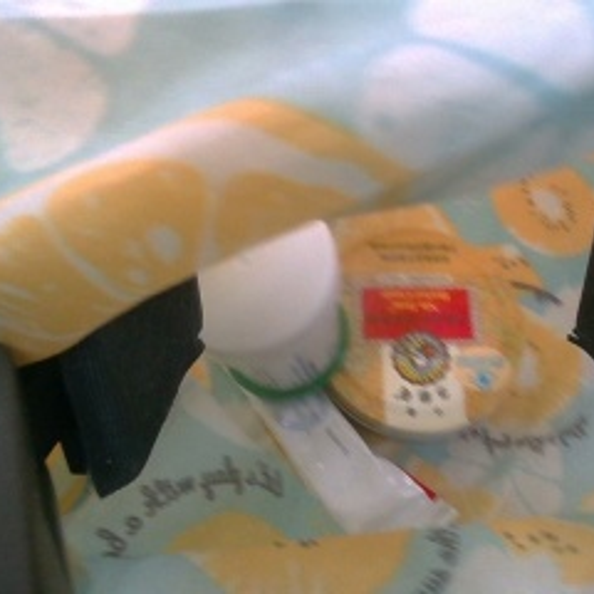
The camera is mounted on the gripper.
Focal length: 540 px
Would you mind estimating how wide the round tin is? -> 56 millimetres
